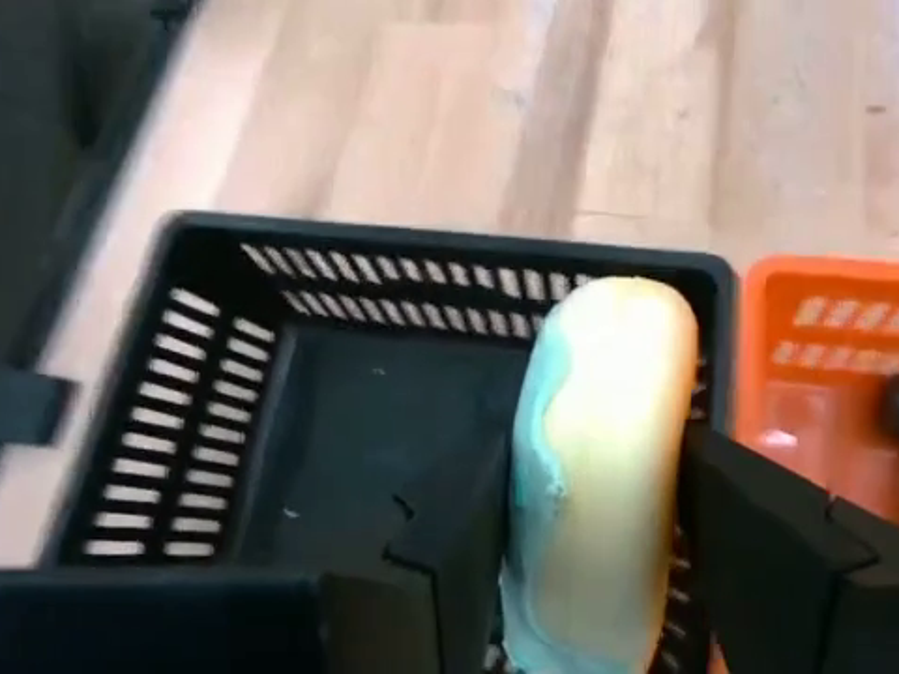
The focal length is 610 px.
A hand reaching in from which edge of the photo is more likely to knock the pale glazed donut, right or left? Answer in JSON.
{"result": "right"}
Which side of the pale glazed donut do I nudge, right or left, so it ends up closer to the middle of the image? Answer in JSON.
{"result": "right"}
